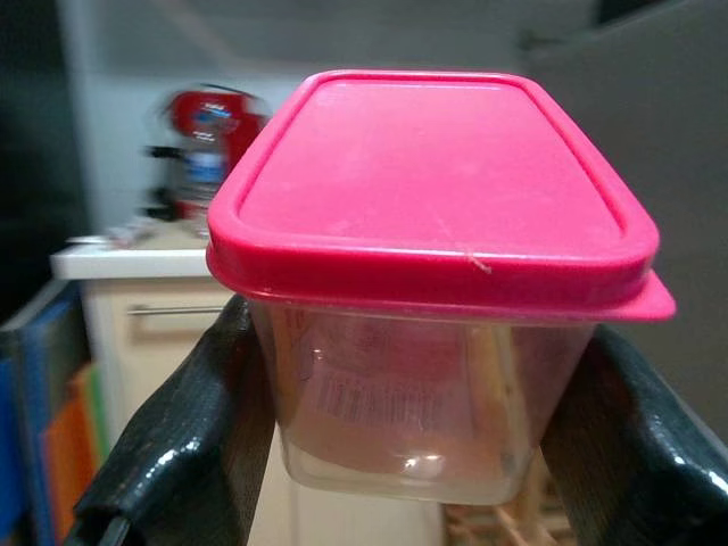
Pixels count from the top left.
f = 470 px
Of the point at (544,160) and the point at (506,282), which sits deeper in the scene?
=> The point at (544,160)
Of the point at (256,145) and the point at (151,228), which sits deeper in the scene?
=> The point at (151,228)
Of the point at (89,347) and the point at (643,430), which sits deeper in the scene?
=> The point at (89,347)
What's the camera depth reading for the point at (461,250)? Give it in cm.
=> About 5.6 centimetres
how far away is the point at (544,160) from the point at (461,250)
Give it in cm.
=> About 3.2 centimetres
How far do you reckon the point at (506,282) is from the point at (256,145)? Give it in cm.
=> About 4.9 centimetres
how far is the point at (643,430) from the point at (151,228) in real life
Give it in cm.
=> About 90.1 centimetres
